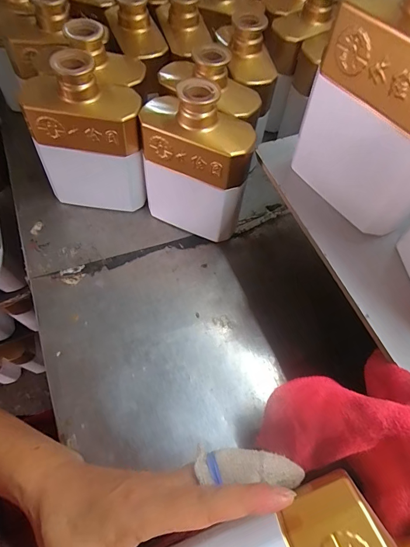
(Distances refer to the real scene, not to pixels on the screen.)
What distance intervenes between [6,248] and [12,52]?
0.273 m

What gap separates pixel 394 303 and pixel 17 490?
286 mm

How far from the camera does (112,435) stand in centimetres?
30.1

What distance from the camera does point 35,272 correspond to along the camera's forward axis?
0.379m

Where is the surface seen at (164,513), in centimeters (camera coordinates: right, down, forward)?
(-2.2, 12.8, 18.1)

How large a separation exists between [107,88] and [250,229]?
219 millimetres

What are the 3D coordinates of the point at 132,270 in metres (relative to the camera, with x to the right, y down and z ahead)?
(-0.083, -0.003, 0.390)

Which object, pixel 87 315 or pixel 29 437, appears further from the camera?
pixel 87 315

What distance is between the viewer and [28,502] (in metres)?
0.209

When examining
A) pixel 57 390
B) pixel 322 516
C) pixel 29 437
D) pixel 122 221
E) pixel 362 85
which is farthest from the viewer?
pixel 122 221

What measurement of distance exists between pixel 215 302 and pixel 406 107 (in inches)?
9.40

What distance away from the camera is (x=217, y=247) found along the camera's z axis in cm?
41.1

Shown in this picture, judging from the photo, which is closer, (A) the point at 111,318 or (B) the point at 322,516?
(B) the point at 322,516

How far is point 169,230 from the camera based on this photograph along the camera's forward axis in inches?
16.60

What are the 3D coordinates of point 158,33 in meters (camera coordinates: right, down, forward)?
(-0.051, -0.264, 0.374)

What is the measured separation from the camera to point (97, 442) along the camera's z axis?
11.70 inches

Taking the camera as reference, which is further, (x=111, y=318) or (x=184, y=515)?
(x=111, y=318)

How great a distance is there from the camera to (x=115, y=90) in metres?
0.339

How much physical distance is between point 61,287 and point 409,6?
1.203 ft

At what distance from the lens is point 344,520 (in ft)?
0.564

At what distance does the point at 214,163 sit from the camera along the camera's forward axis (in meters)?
0.313

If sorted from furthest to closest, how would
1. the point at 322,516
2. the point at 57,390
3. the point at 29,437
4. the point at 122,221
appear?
the point at 122,221 → the point at 57,390 → the point at 29,437 → the point at 322,516

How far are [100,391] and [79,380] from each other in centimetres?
2.4
